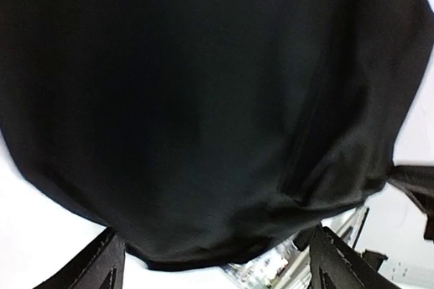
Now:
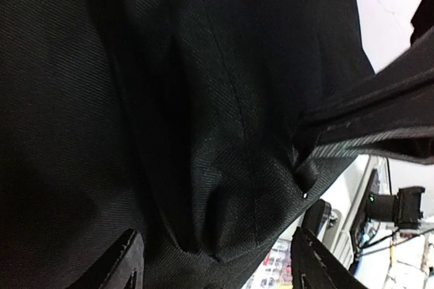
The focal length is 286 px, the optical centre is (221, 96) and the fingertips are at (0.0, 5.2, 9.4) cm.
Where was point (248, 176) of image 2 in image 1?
[350, 164]
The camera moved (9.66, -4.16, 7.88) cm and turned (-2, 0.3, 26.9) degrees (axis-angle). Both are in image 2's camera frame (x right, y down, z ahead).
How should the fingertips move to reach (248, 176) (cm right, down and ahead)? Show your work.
In image 1: (350, 164)
Lens distortion: too large to triangulate
Estimated depth ≈ 12.3 cm
Right of the camera ≈ 1.2 cm
Down from the camera ≈ 3.6 cm
Offset = (right, down, depth) − fingertips = (1.2, 3.6, 12.3) − (0.0, 5.2, 9.4) = (1.2, -1.6, 2.9) cm
Would closing now pinch that exact spot? no
